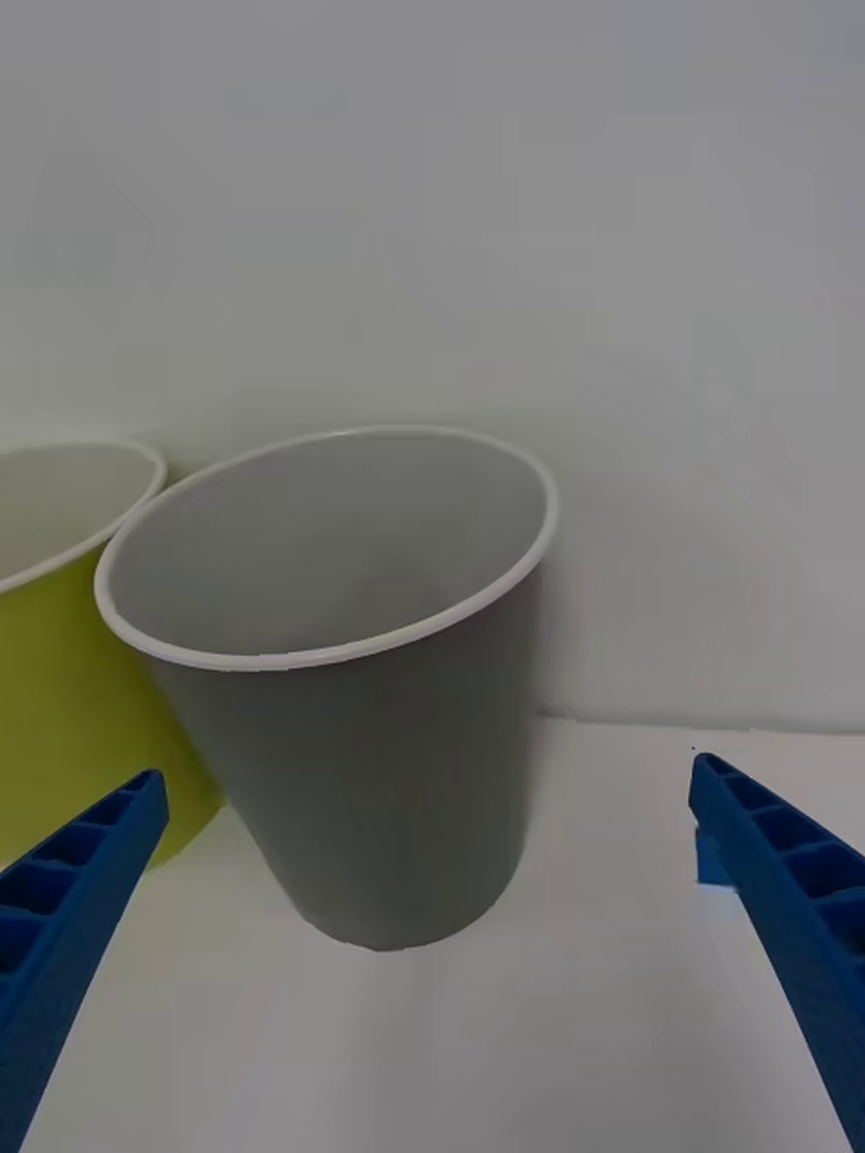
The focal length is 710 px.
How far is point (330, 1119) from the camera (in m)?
0.320
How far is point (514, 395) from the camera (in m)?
0.383
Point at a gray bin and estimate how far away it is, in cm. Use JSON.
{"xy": [343, 651], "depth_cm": 23.8}
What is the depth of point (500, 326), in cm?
36.3
